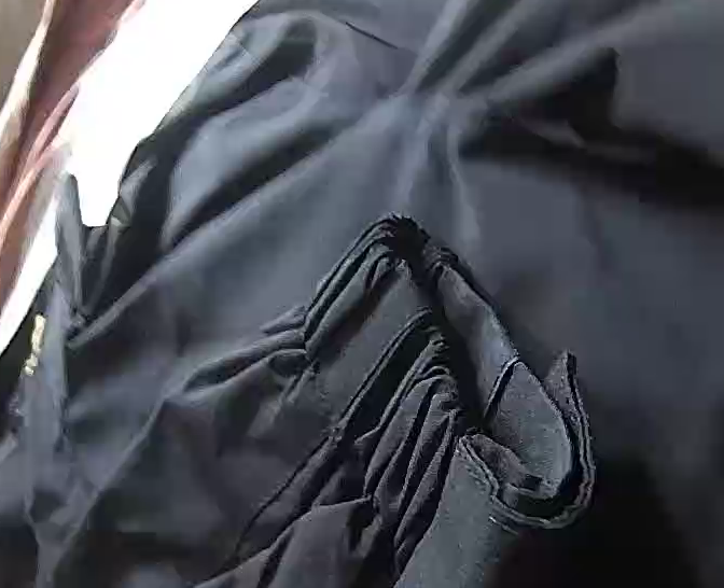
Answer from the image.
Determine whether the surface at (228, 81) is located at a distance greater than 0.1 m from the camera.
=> yes
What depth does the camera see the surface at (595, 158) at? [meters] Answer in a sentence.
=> The camera is 0.120 m from the surface at (595, 158).
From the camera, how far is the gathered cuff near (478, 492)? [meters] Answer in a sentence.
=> I'd say 0.087 m.
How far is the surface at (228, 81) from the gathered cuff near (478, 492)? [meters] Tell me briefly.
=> Roughly 0.219 m in a straight line.
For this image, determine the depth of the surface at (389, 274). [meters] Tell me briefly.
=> Estimated at 0.137 m.
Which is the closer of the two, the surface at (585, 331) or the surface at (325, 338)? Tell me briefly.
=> Going with the surface at (585, 331).
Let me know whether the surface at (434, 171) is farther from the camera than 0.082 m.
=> yes
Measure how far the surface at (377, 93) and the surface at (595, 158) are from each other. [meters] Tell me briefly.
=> Roughly 0.083 m in a straight line.
